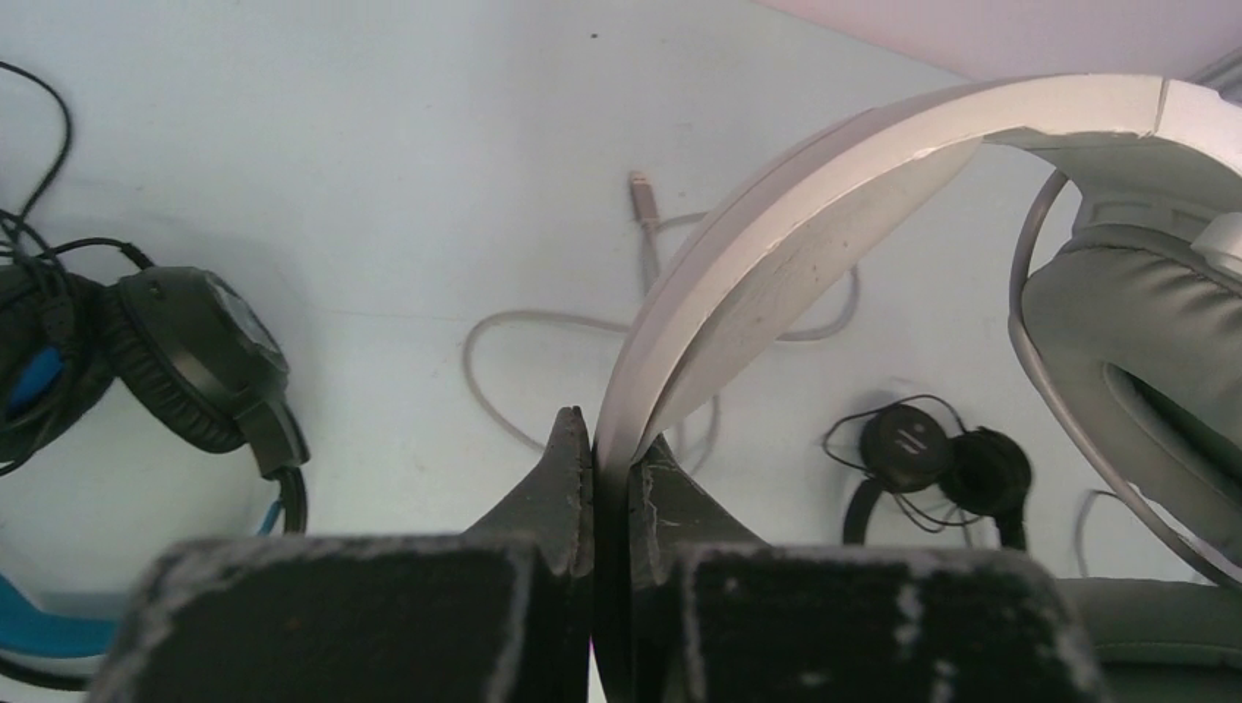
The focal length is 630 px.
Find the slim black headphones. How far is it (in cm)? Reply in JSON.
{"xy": [976, 465], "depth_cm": 51.1}
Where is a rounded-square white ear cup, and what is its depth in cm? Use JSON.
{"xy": [1131, 311], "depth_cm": 12.7}
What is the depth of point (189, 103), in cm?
42.7
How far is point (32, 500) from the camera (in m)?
0.341
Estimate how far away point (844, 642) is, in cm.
3.1
